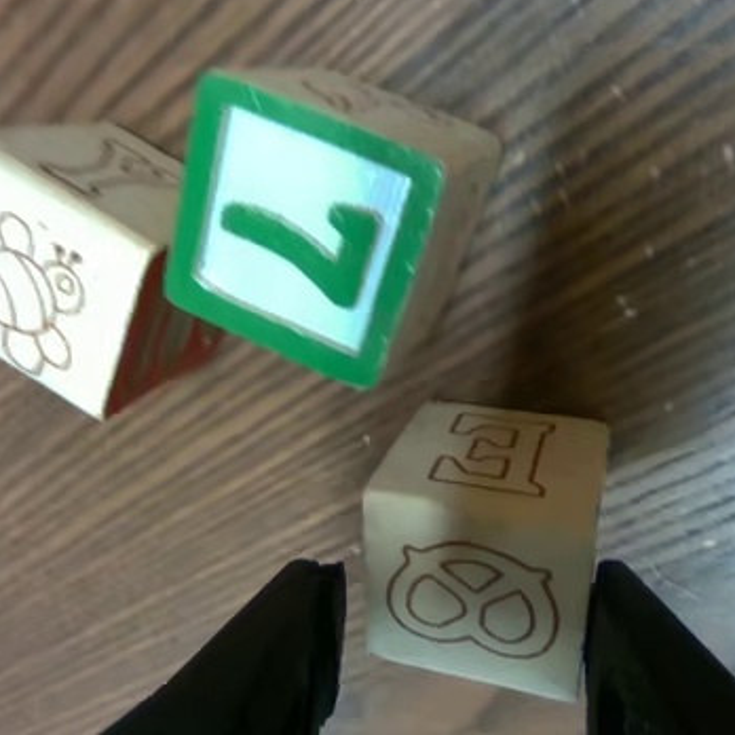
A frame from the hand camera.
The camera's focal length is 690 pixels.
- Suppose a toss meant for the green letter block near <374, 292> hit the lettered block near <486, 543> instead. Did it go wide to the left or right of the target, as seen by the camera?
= right
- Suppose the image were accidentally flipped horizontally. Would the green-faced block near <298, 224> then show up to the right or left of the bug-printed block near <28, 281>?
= left
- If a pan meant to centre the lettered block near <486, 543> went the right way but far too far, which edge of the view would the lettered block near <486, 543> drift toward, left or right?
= left
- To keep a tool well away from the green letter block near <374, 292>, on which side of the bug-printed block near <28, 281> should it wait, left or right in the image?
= left
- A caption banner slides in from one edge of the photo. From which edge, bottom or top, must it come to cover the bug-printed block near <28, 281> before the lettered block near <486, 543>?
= top
